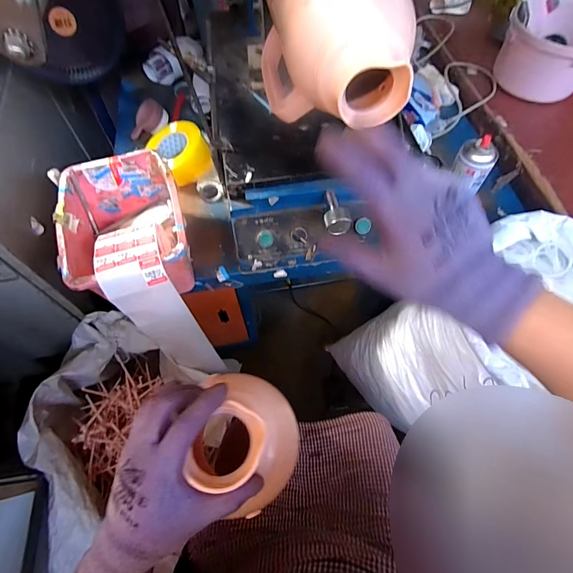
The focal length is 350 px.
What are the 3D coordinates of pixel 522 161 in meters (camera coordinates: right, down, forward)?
(0.488, -0.259, 0.730)

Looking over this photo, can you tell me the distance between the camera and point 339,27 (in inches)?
13.20

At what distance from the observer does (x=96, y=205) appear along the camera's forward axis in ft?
2.024

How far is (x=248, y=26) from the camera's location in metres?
0.821

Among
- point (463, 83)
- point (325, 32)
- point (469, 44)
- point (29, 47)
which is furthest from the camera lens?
point (469, 44)

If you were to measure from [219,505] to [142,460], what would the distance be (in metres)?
0.071

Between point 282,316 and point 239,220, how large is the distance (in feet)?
1.906

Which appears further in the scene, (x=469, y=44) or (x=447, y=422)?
(x=469, y=44)

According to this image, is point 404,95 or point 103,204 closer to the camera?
point 404,95

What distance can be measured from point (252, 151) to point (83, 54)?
0.381 metres

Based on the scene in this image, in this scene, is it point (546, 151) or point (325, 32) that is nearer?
point (325, 32)

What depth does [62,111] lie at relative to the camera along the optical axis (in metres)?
0.835

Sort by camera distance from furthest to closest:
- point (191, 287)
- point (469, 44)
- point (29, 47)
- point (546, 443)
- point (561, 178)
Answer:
point (469, 44) > point (561, 178) > point (191, 287) > point (546, 443) > point (29, 47)

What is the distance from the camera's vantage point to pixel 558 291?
0.613 m

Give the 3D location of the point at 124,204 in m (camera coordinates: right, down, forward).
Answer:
(-0.299, -0.151, 0.651)

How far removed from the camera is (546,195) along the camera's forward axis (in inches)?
27.46

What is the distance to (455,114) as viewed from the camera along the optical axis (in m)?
0.814

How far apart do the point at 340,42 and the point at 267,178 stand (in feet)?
0.851

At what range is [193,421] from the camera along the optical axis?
28.4 centimetres

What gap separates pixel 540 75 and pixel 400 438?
0.843 metres

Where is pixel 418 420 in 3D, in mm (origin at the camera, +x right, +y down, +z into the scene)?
(261, 265, 696)

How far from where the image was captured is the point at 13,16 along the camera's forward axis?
22.0cm

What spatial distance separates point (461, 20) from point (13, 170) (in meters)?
1.177
